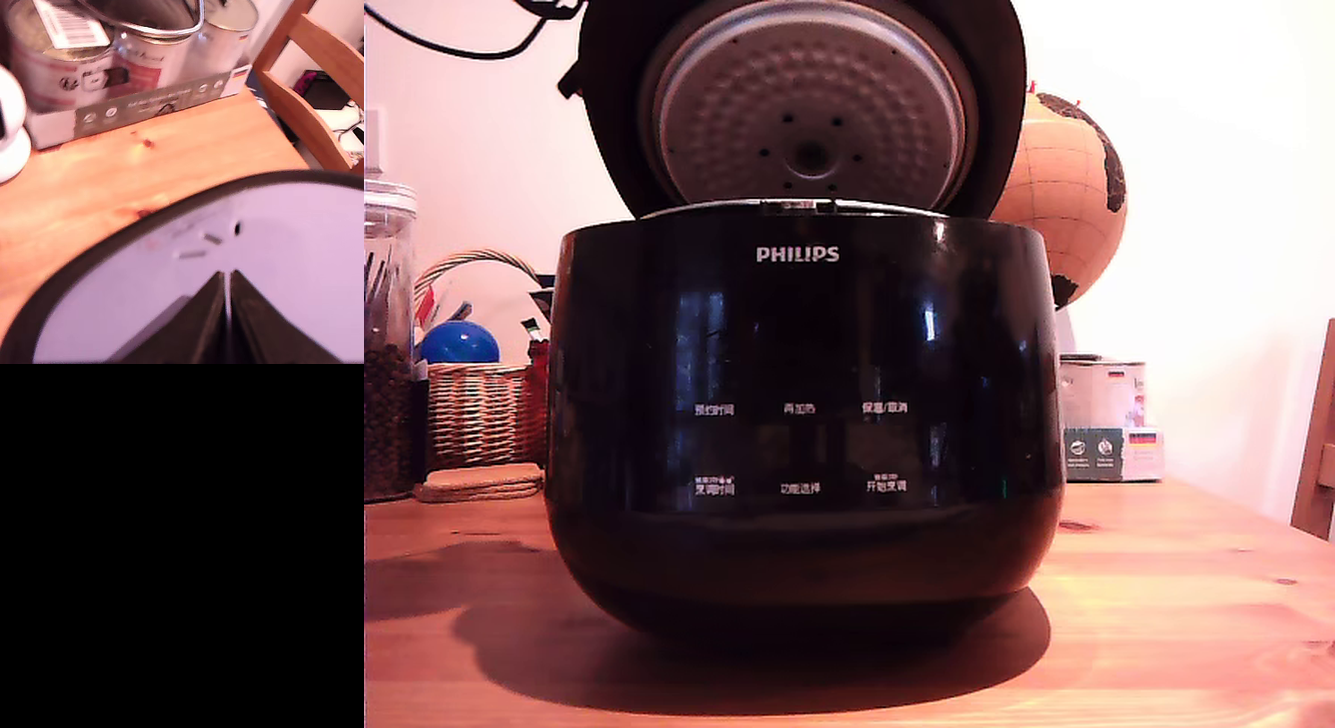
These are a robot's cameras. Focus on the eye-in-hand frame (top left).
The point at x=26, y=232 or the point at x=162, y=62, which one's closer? the point at x=26, y=232
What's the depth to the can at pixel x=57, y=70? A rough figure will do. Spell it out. three hundred ninety-one millimetres
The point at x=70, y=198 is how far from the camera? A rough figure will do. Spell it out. four hundred twenty-two millimetres
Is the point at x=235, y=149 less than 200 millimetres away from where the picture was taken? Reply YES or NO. NO
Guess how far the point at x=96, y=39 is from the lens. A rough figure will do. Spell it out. four hundred six millimetres
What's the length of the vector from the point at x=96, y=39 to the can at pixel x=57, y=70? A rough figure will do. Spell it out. fifty millimetres
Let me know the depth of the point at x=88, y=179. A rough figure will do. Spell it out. four hundred forty-two millimetres
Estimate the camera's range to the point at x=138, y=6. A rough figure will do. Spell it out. four hundred forty-four millimetres
